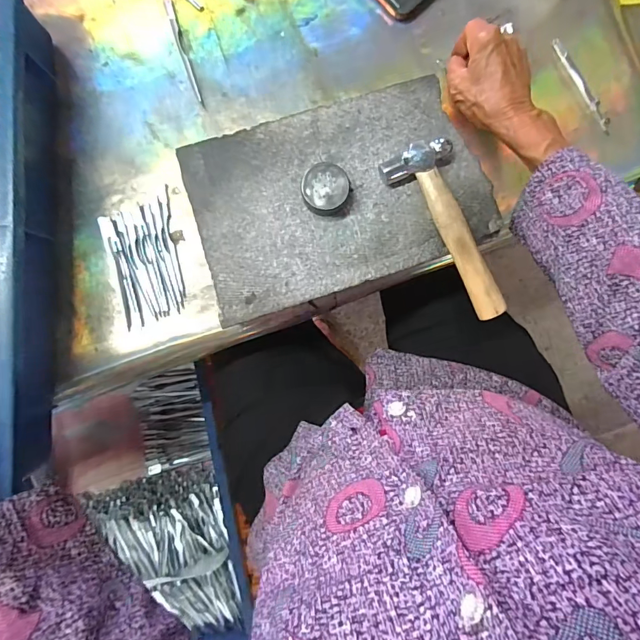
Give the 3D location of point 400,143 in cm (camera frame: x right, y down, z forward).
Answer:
(6.8, -15.0, 33.4)

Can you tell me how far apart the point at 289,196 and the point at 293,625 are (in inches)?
11.09

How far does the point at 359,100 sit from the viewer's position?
334 millimetres

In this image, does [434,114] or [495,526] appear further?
[434,114]

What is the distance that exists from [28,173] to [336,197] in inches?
9.93

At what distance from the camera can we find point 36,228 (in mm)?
351

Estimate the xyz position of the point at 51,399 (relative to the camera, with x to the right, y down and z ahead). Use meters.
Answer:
(-0.240, 0.070, 0.393)

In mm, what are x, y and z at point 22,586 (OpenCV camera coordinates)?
(-190, 170, 290)

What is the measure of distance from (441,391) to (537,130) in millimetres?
227

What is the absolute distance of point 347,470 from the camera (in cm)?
30.7

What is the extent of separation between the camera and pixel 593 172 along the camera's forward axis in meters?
0.301

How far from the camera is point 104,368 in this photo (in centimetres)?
39.9

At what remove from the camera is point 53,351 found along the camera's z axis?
15.37 inches

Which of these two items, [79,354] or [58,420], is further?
[58,420]

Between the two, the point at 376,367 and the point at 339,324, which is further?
the point at 339,324

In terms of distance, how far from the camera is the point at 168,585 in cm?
62.7

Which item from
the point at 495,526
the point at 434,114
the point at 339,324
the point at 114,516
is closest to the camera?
the point at 495,526

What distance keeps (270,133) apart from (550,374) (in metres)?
0.395

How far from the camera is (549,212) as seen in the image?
31.5 centimetres

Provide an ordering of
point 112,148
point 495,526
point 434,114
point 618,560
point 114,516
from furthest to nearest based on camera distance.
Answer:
1. point 114,516
2. point 112,148
3. point 434,114
4. point 495,526
5. point 618,560

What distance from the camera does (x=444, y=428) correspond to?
302 millimetres

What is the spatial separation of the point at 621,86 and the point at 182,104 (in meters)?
0.454

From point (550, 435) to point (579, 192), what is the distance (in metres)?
0.183
